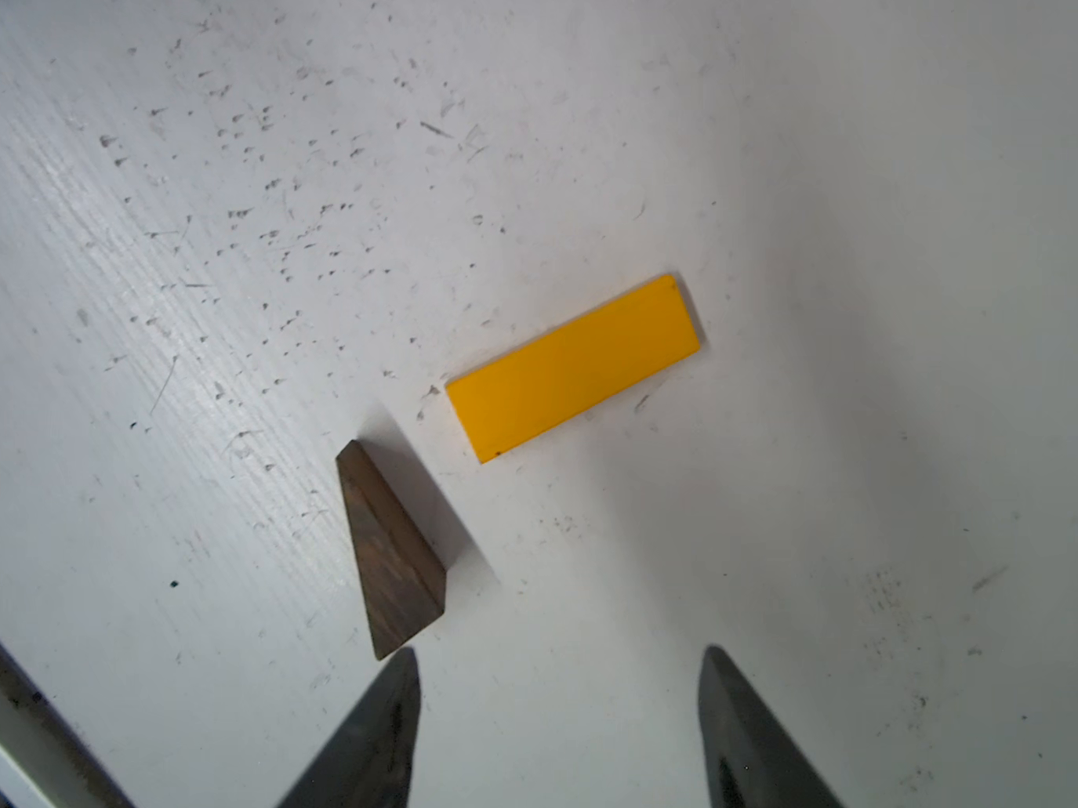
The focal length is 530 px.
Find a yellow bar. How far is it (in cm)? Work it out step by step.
Location: (536, 387)
Edges: (462, 425), (687, 311)
Span in the image = sqrt((687 - 462)^2 + (425 - 311)^2) = 252 px
Physical span ≈ 8.9 cm
Distance from the camera = focal length * physical span / span in the image = 530 * 8.9 / 252 = 18.7 cm
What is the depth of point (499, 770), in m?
0.212
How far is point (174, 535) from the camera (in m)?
0.182
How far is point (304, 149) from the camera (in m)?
0.179
